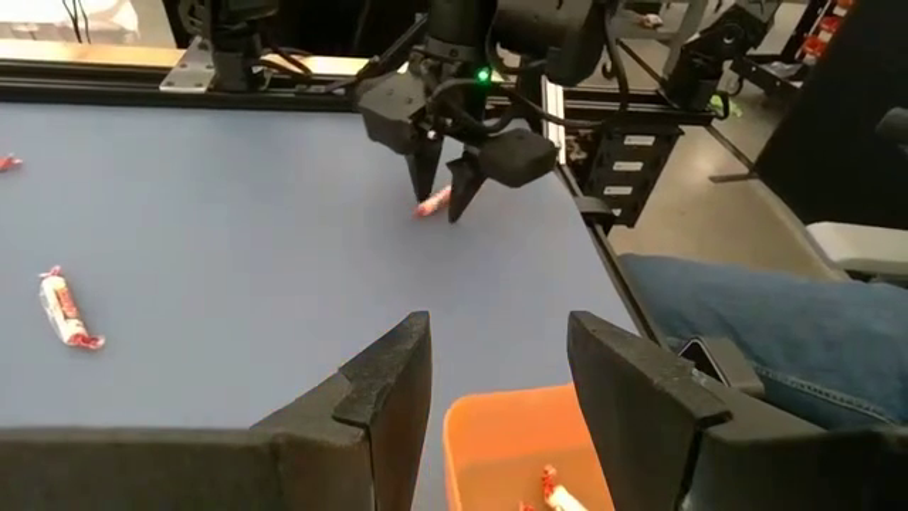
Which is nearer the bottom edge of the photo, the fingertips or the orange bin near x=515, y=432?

the orange bin near x=515, y=432

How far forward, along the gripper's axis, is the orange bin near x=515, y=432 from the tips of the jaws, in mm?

approximately 112 millimeters

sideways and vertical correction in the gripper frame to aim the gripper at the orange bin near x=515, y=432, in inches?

0.9 inches to the right and 4.8 inches down

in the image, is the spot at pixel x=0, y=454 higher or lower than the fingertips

lower

